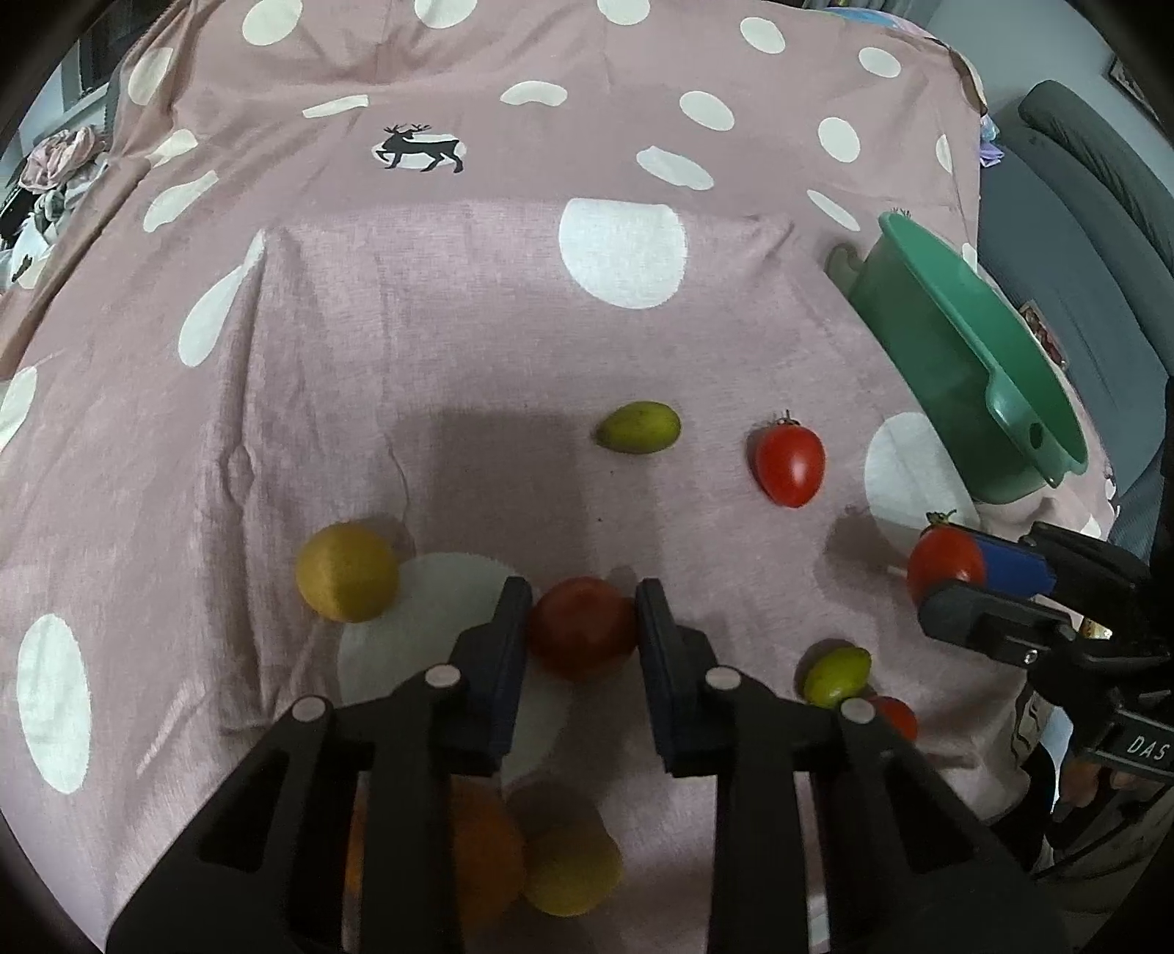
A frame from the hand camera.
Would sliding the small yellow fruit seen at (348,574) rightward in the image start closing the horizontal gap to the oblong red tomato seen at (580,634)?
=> Yes.
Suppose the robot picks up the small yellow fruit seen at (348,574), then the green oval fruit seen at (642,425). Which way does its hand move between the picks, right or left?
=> Right.
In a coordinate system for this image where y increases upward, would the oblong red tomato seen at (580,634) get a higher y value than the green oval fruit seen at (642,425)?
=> No.
